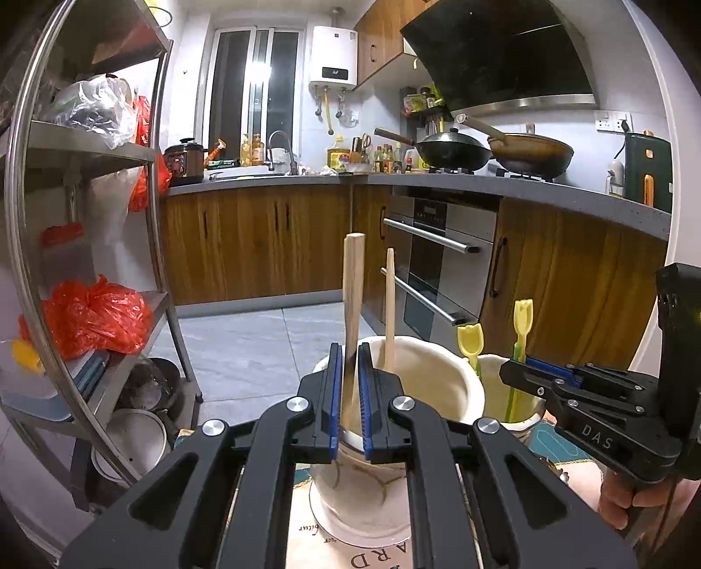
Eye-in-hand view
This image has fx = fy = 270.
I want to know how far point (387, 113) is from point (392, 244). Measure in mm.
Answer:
1203
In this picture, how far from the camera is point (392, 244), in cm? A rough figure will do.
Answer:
111
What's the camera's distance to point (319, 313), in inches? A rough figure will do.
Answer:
63
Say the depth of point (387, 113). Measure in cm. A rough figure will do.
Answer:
164
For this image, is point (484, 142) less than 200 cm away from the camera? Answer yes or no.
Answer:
Yes
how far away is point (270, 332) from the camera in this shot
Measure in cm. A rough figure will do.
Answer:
138
